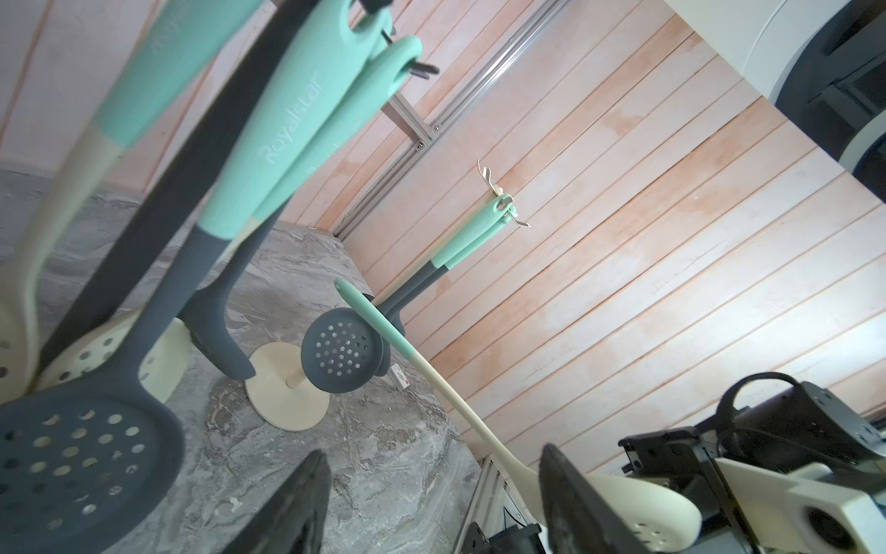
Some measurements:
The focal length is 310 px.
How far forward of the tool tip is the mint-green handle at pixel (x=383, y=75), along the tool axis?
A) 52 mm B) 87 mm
B
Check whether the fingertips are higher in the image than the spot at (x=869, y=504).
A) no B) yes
B
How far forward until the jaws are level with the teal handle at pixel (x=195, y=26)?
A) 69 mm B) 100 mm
A
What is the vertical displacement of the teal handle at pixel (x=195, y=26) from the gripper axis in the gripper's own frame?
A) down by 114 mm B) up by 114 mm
B
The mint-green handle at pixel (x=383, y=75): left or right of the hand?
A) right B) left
B
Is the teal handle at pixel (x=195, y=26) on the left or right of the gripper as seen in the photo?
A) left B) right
A
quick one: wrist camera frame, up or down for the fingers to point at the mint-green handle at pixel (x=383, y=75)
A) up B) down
A
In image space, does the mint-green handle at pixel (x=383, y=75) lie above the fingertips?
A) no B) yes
B
